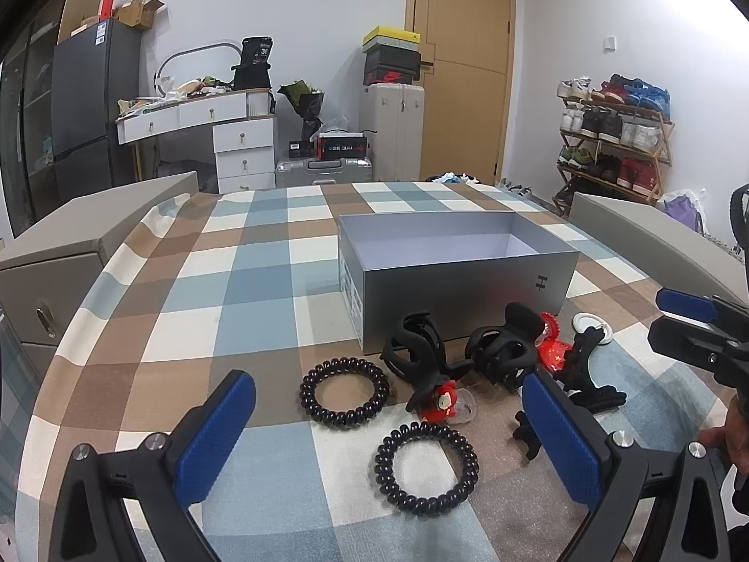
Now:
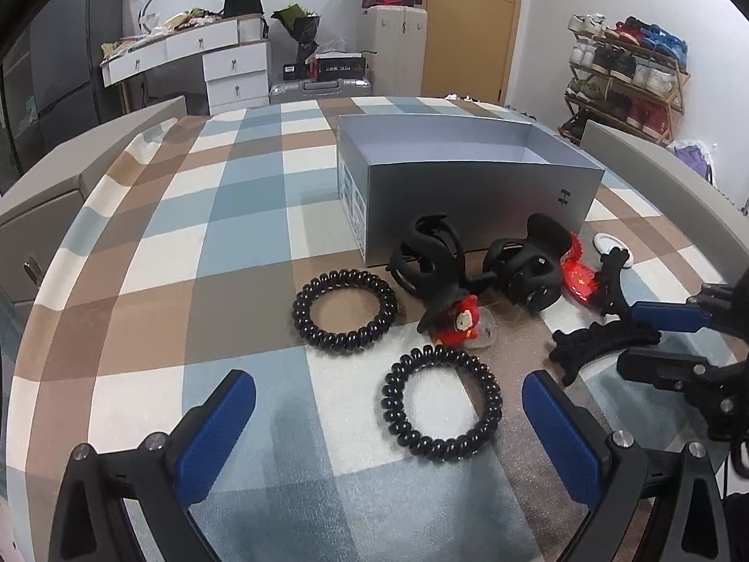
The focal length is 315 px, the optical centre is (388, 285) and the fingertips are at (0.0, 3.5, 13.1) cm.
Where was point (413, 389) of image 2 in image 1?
[401, 458]
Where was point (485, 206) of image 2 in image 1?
[467, 298]
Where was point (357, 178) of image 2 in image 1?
[355, 278]
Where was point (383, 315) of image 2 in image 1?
[376, 397]
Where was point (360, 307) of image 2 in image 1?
[358, 390]
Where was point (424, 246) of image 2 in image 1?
[410, 340]
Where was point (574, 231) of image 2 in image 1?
[552, 312]
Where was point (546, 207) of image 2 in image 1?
[523, 294]
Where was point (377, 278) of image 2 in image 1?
[372, 365]
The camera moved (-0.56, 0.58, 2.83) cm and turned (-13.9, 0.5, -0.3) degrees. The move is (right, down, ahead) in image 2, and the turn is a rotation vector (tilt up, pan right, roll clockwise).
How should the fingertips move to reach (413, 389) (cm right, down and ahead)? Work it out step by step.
In image 1: (401, 458)
Lens distortion: too large to triangulate
Depth ≈ 13.0 cm
Right of the camera ≈ 1.1 cm
Down from the camera ≈ 4.5 cm
Offset = (right, down, depth) - fingertips = (1.1, 4.5, 13.0) - (0.0, 3.5, 13.1) = (1.1, 1.0, -0.1) cm
Is that point where the fingertips would close? yes
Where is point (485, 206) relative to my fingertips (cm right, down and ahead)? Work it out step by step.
In image 1: (467, 298)
Lens distortion: too large to triangulate
Depth ≈ 17.5 cm
Right of the camera ≈ 5.7 cm
Down from the camera ≈ -4.6 cm
Offset = (right, down, depth) - fingertips = (5.7, -4.6, 17.5) - (0.0, 3.5, 13.1) = (5.7, -8.1, 4.4) cm
Is that point where the fingertips would close? no
